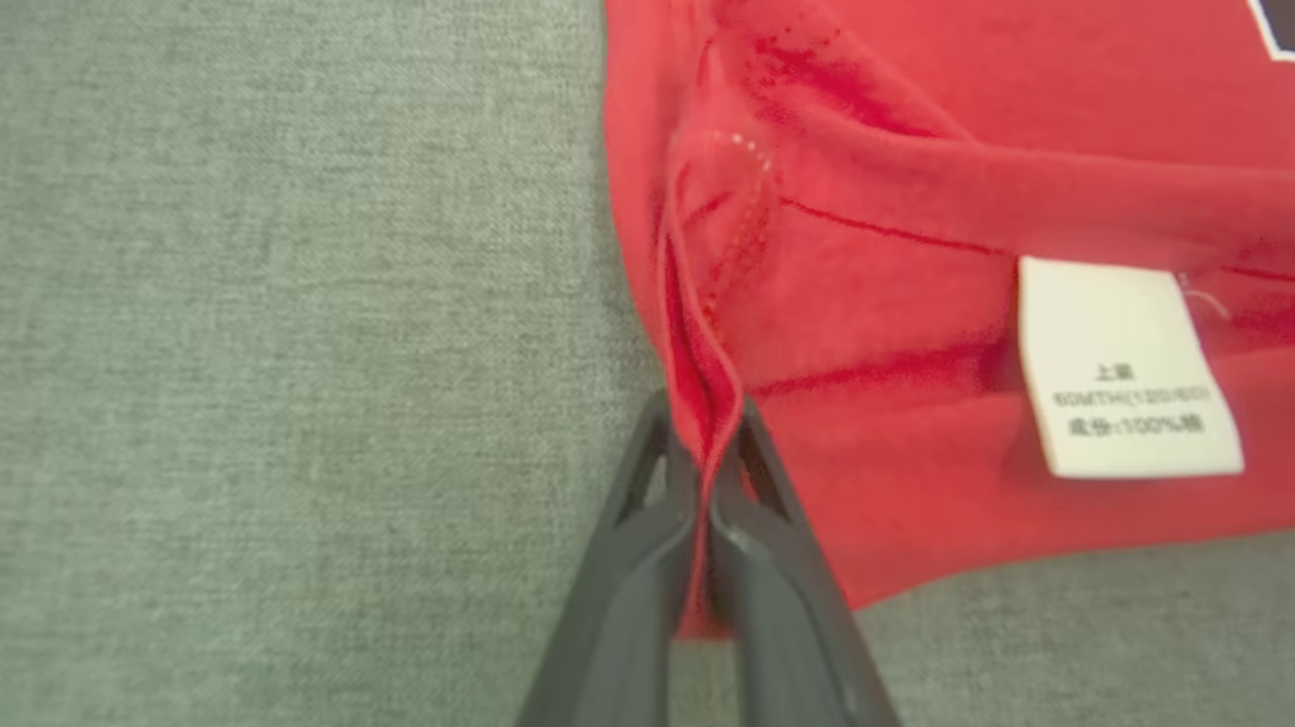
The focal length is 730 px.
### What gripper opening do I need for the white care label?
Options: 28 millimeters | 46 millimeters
28 millimeters

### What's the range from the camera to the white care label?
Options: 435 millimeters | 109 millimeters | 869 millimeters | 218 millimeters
109 millimeters

